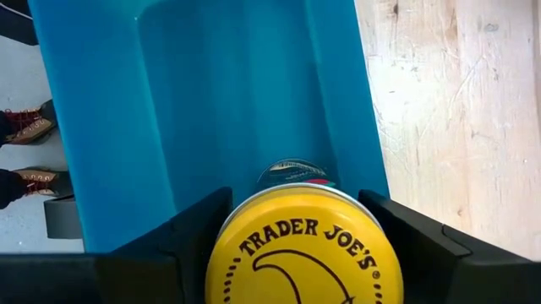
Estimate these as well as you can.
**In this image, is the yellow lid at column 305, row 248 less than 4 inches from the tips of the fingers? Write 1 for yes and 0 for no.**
1

